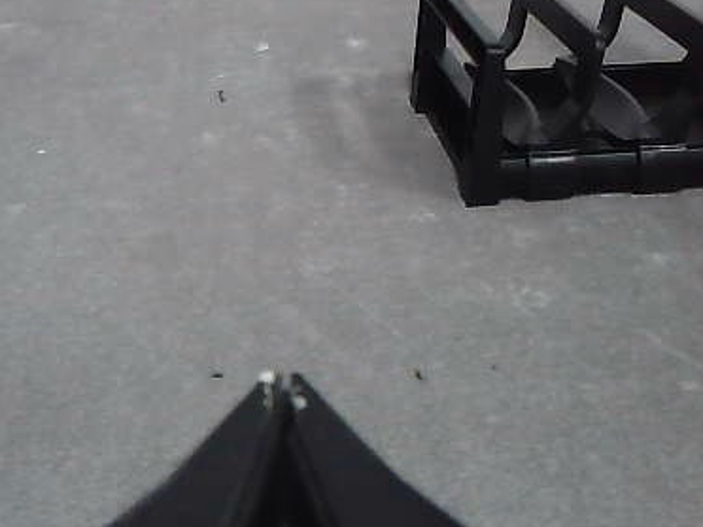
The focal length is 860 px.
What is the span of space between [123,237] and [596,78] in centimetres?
23.7

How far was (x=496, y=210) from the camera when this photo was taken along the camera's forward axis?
1.362 ft

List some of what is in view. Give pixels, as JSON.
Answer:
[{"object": "rack", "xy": [609, 97]}]

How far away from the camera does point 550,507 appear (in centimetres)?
27.4

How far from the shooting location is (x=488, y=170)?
1.355 ft

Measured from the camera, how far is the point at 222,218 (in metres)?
0.40

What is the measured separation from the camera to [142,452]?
281 mm

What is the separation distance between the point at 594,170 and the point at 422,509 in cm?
35.8

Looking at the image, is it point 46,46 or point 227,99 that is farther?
point 46,46

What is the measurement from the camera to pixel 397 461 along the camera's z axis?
285 mm

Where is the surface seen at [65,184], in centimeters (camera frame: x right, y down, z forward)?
(-14.4, -4.0, 42.0)

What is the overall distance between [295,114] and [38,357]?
0.23 m

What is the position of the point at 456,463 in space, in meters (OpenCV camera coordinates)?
(0.034, 0.065, 0.285)

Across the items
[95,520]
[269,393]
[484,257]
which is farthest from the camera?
[484,257]

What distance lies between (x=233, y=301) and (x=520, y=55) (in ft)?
1.00

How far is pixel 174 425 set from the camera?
29.2 centimetres

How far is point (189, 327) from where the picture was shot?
1.099ft

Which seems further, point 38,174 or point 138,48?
point 138,48
